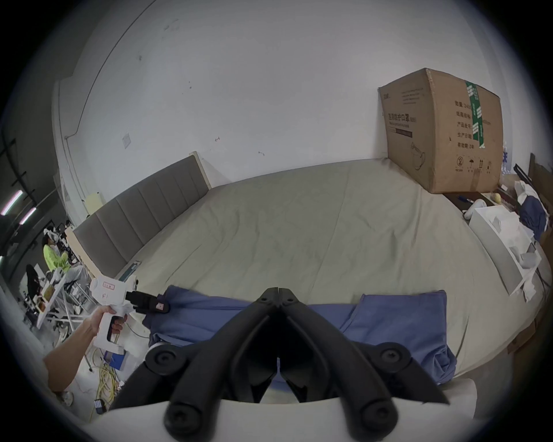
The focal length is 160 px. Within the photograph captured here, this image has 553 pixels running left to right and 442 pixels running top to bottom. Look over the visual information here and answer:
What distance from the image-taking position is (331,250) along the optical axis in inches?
15.91

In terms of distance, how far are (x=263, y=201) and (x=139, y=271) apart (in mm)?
696

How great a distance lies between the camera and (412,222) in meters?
0.383

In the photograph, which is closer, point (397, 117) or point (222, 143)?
point (397, 117)

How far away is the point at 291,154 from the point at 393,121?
738 mm

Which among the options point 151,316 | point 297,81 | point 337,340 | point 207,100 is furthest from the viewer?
point 207,100

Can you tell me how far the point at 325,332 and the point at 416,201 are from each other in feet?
2.098

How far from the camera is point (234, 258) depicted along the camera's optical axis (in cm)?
48.6

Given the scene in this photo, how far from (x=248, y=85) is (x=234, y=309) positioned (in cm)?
130.3

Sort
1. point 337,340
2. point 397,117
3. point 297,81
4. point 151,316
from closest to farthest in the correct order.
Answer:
1. point 337,340
2. point 151,316
3. point 397,117
4. point 297,81

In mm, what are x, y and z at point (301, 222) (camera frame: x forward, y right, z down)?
(556, 87, 2)

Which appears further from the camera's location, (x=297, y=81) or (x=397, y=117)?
(x=297, y=81)

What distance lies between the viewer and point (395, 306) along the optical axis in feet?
0.711

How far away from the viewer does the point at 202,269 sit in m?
0.477

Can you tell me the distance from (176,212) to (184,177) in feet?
0.986

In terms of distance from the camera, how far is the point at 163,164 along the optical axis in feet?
4.795

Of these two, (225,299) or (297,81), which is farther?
(297,81)

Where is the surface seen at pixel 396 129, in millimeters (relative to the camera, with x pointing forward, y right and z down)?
(677, 689, -528)

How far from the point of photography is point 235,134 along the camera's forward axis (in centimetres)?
114.4

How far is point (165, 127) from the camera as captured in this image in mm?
1206

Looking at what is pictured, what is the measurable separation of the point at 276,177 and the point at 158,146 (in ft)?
4.581

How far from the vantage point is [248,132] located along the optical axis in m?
1.118

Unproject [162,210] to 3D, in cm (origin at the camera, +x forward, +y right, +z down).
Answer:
(95.4, -78.2, -7.7)
